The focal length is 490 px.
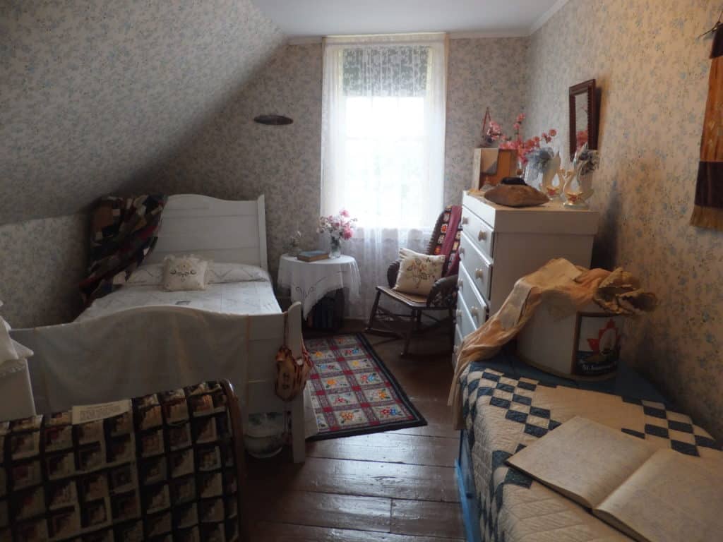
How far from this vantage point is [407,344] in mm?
3617

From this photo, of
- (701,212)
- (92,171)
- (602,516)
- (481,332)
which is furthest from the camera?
(92,171)

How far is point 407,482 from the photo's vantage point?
2254mm

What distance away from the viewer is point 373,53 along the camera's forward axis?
400cm

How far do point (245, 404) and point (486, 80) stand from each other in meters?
3.17

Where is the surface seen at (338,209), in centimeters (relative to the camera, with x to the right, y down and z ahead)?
(-20, -53, 430)

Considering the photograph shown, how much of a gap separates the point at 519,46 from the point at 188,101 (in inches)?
101

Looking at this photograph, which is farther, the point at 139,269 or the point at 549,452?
the point at 139,269

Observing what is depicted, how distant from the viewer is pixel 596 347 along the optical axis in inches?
64.3

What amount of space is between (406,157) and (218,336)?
2618 millimetres

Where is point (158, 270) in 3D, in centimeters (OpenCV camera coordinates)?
(-157, 0, 380)

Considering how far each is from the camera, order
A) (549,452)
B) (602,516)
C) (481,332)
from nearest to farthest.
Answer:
(602,516) → (549,452) → (481,332)

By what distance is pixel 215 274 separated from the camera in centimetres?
388

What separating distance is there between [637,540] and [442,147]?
3.44 meters

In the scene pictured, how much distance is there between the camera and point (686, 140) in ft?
5.12

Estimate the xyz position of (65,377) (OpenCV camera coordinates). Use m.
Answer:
(-1.13, 0.41, 1.88)

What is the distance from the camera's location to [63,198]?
3.18 metres

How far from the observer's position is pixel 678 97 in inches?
63.6

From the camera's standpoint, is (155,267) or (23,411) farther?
(155,267)

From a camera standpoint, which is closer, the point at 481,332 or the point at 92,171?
the point at 481,332

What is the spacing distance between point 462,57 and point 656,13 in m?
2.33

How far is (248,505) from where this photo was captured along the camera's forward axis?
1082 millimetres

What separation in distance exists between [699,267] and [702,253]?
0.15ft
